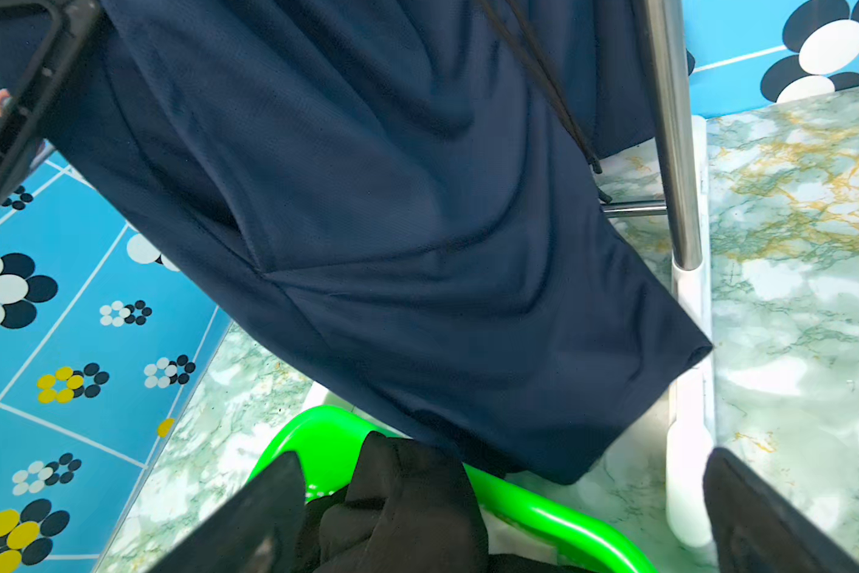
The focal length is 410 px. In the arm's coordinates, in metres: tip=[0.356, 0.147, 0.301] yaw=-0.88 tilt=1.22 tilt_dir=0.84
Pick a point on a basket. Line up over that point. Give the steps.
Basket: pixel (324, 435)
Spot straight below the gripper: (628, 566)
Gap right in the picture ≈ -0.269 m
Gap up in the picture ≈ 0.104 m
Picture right, in the arm's axes = (cos(yaw), sin(yaw)) = (cos(-0.88), sin(-0.88)) = (0.637, -0.771)
Picture up, in the arm's axes = (-sin(yaw), cos(yaw)) = (0.771, 0.637)
Move = gap right · picture right + gap up · picture up = -0.269 · (0.637, -0.771) + 0.104 · (0.771, 0.637) = (-0.091, 0.274) m
New position = tip + move = (0.356, 0.147) + (-0.091, 0.274) = (0.265, 0.421) m
Length of the move = √((-0.091)² + 0.274²) = 0.289 m
Already lined up (within 0.02 m)? 0.289 ≥ 0.02, so no
